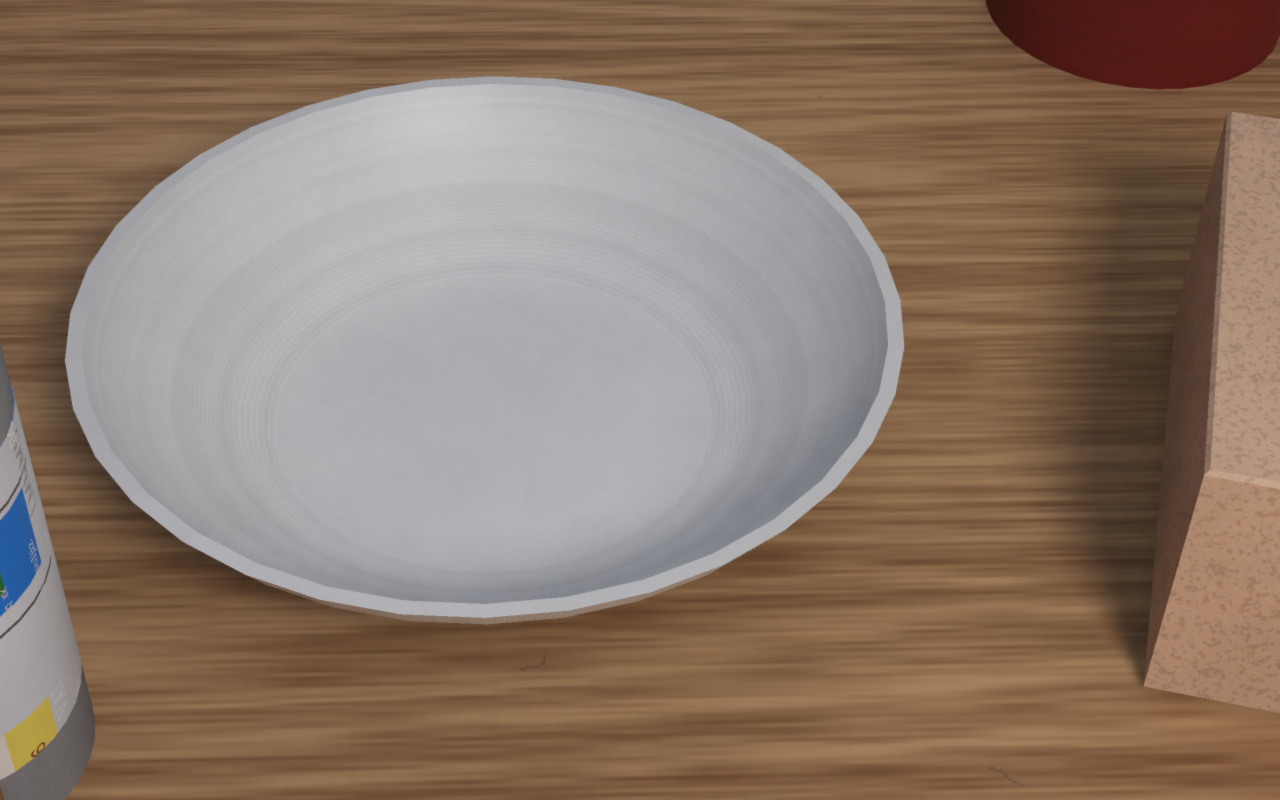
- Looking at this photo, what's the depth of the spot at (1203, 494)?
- Depth: 32.9 cm.
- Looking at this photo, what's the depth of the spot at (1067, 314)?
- Depth: 43.9 cm.
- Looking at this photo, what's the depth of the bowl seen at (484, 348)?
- Depth: 42.1 cm.
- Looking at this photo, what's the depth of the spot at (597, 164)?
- Depth: 44.4 cm.
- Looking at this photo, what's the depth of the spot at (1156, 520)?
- Depth: 39.3 cm.
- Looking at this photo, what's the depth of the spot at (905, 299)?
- Depth: 44.2 cm.
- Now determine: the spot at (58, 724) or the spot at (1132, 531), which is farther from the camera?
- I'd go with the spot at (1132, 531).
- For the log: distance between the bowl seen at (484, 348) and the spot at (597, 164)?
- My estimate is 5.2 cm.
